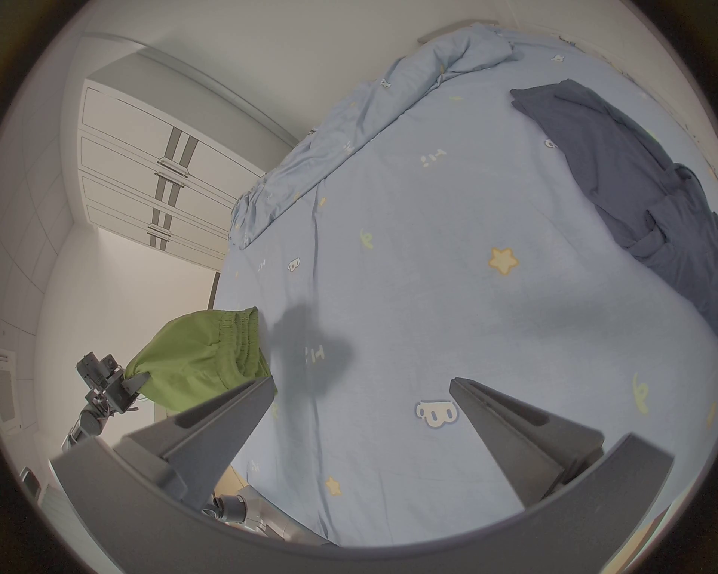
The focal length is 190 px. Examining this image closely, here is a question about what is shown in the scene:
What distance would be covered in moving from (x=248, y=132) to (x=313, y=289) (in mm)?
1373

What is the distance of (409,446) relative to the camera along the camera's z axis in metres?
0.20

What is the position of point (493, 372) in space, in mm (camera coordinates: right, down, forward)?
(148, 93, 175)

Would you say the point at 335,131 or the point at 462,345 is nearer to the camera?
the point at 462,345

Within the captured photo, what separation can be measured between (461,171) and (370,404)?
0.39m

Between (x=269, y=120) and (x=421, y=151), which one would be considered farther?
(x=269, y=120)

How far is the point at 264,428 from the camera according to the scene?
38.4 centimetres

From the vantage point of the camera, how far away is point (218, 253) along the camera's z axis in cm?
174.5

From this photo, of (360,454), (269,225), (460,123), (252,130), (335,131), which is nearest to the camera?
(360,454)

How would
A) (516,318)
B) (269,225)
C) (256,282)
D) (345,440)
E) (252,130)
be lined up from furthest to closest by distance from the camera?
(252,130) > (269,225) > (256,282) > (345,440) > (516,318)

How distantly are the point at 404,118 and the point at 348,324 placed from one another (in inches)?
21.17

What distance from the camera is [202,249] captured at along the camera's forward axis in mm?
1644

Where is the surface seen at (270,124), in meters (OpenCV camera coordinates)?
(-0.669, -1.238, 1.128)

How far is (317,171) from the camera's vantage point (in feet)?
1.85

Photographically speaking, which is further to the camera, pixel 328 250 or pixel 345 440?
pixel 328 250

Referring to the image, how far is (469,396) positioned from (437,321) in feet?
0.57

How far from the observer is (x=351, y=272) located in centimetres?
35.4

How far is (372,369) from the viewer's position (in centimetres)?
26.9

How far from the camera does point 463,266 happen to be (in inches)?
9.12

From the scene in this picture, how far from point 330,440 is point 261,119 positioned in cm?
184.3

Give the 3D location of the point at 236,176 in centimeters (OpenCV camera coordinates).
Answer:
(-79.9, -72.1, 103.4)

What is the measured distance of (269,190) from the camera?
74.2cm

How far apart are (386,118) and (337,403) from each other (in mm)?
679
